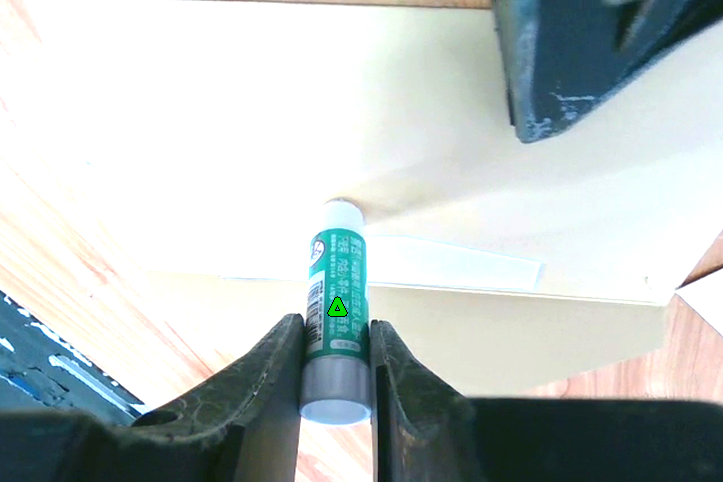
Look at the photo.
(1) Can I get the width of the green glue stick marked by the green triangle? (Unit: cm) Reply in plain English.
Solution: The span of the green glue stick marked by the green triangle from edge to edge is 1.8 centimetres.
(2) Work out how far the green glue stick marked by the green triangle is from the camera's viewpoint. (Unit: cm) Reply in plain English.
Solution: The green glue stick marked by the green triangle has a depth from the camera of 14.1 centimetres.
